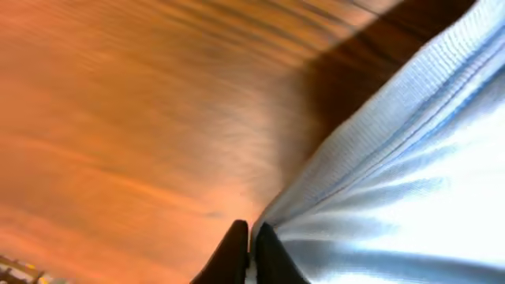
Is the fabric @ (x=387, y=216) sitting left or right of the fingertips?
Right.
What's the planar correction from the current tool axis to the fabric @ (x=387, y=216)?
Right by 83 millimeters and down by 38 millimeters.
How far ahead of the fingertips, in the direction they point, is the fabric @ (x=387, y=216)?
About 51 millimeters.
